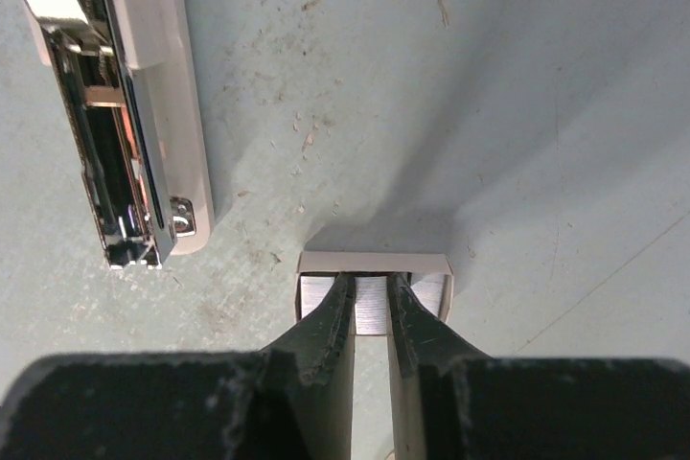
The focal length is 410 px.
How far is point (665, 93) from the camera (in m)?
0.131
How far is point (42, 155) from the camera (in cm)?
13.0
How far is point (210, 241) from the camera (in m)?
0.148
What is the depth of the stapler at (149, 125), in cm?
10.2
